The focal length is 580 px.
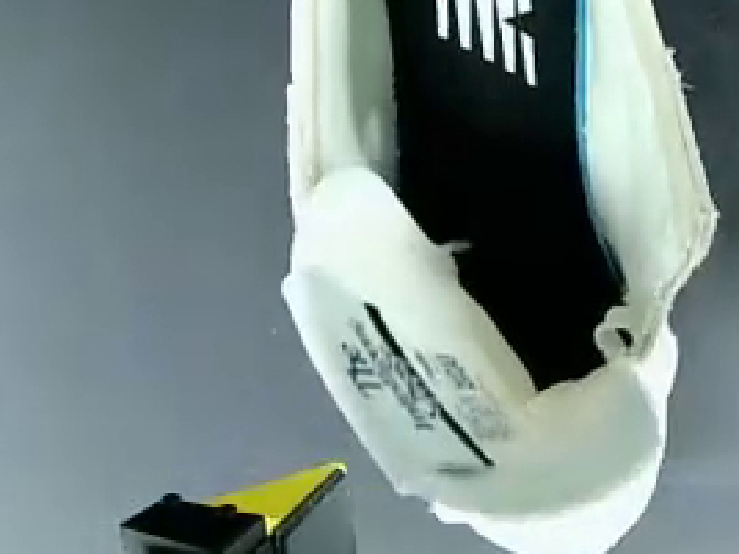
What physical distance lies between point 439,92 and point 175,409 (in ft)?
0.68

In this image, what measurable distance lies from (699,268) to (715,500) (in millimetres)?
136

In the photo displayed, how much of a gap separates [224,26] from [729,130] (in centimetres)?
19.6

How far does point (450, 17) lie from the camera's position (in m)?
0.15

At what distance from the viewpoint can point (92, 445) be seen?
31.4 centimetres

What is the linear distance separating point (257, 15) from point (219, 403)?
17.4cm

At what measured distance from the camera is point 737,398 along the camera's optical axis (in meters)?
0.22

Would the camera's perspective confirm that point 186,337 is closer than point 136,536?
No

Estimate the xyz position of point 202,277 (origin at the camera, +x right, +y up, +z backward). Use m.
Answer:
(-0.074, 0.000, -0.249)

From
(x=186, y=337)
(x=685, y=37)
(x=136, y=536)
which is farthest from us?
(x=186, y=337)

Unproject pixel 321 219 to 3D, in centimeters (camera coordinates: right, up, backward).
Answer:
(-1.0, 1.2, -11.9)

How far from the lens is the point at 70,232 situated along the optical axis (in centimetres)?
25.8

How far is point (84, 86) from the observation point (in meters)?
0.23

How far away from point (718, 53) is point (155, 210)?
0.766ft

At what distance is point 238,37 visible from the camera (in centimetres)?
20.6

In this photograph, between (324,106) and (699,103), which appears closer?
(324,106)

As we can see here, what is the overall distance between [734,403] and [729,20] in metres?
0.17

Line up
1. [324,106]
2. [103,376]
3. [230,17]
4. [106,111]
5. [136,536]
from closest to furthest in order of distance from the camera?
[136,536]
[324,106]
[230,17]
[106,111]
[103,376]

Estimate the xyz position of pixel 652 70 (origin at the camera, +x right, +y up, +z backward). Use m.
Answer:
(0.052, 0.041, -0.097)

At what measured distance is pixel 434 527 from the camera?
280 millimetres

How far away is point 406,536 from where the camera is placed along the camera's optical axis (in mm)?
286

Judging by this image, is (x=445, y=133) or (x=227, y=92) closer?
(x=445, y=133)

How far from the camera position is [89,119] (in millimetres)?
233
